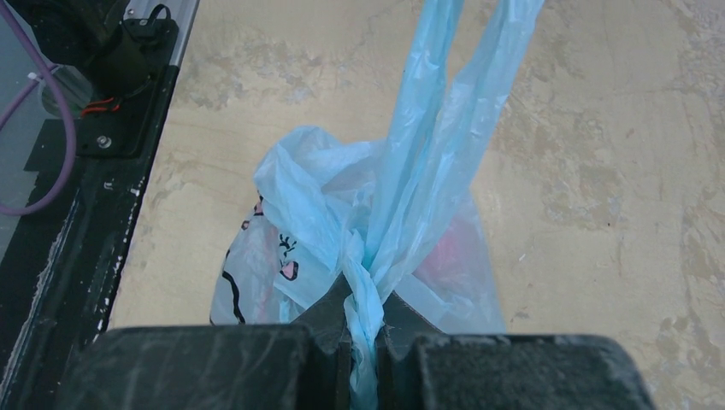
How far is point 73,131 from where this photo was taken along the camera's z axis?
361 mm

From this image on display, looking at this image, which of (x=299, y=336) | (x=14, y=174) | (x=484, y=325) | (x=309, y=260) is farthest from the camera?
(x=14, y=174)

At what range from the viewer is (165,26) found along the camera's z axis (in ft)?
1.505

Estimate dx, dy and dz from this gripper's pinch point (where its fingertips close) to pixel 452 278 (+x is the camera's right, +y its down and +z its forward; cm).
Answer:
(7.5, 3.5, 18.0)

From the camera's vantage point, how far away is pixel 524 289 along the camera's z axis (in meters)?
0.333

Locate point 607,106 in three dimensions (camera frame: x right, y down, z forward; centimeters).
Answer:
(26.5, -11.6, 41.0)

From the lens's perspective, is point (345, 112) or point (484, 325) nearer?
point (484, 325)

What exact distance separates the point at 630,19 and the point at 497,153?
276 millimetres

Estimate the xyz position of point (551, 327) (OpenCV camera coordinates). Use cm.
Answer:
(15.8, 10.2, 32.0)

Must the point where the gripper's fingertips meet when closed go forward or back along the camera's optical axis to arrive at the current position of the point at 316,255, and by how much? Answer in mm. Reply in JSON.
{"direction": "forward", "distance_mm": 34}

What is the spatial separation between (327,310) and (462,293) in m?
0.253

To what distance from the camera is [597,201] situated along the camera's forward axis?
1.199 ft

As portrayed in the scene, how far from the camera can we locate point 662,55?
0.437m

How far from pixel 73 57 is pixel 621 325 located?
55.6 cm

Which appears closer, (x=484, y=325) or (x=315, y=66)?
(x=484, y=325)

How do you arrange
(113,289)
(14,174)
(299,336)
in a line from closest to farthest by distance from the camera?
(299,336) < (113,289) < (14,174)

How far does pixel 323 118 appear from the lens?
1.351 ft

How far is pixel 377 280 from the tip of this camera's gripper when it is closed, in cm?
2.8

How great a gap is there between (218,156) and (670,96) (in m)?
0.507

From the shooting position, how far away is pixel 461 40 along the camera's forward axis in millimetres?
452

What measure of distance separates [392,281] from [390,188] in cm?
3.3

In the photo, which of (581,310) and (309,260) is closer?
(309,260)

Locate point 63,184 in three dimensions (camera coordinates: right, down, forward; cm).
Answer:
(-29.5, -2.4, 35.4)

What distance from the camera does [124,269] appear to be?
34.9cm

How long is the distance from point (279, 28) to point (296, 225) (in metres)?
0.372

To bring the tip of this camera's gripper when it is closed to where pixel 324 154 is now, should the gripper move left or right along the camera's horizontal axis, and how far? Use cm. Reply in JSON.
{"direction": "left", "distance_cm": 2.9}

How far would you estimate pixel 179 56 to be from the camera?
45.2 centimetres
